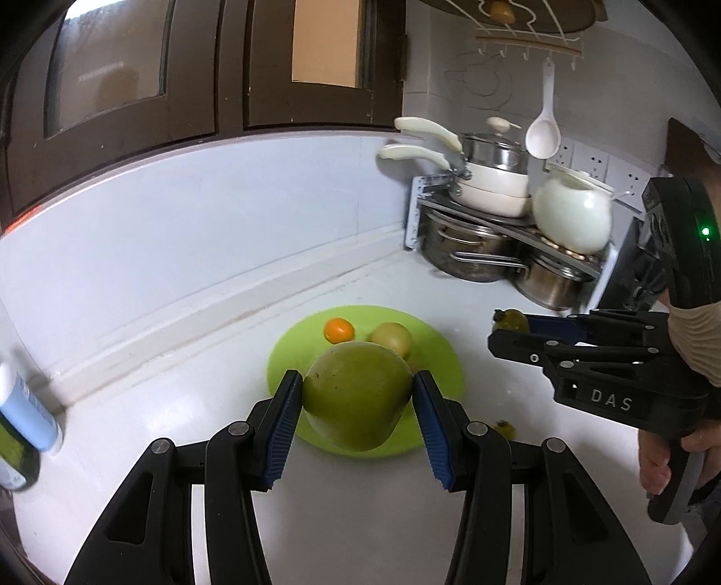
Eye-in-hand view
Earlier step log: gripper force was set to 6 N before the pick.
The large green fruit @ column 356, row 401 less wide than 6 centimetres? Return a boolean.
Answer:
true
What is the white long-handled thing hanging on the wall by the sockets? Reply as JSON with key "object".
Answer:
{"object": "spoon"}
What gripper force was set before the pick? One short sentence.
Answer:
The gripper force was set to 6 N.
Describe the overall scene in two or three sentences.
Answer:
A kitchen counter with a white top and wall, dark cabinets above, and a rack of pots and pans in the back corner. A green plate with fruit sits on the counter, and the near gripper has a large green fruit between its jaws. A second handheld gripper comes in from the right.
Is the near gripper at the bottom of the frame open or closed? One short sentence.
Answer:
It's partly open, with its jaws closed around a large green fruit.
